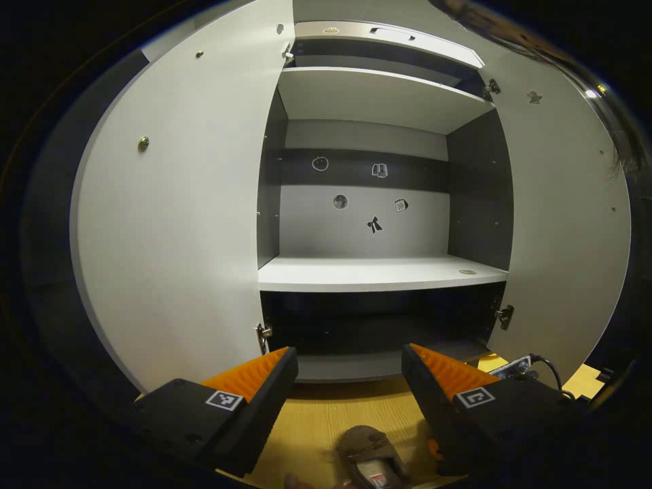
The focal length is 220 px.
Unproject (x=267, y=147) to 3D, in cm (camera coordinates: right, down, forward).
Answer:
(-11.7, -21.2, 37.1)

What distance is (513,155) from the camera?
279 millimetres

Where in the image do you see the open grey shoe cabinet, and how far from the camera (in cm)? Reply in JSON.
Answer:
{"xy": [374, 272], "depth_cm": 38.0}

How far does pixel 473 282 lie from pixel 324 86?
0.550m

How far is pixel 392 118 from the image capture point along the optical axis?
1.655 feet

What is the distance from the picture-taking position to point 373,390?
381 mm

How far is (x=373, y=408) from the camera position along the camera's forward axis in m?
0.319

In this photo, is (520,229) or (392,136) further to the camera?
(392,136)

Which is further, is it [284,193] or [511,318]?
[284,193]

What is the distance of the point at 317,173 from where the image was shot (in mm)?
564

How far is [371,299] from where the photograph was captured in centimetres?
57.5

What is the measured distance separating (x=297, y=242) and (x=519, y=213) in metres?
0.536

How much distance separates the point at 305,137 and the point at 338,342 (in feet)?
1.982

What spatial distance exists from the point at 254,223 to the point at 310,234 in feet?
0.979

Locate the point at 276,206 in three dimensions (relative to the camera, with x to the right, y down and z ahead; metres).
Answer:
(-0.125, -0.109, 0.531)

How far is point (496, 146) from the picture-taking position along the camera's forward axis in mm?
330

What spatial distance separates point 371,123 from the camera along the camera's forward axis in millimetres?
545

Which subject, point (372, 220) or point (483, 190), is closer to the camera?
point (483, 190)
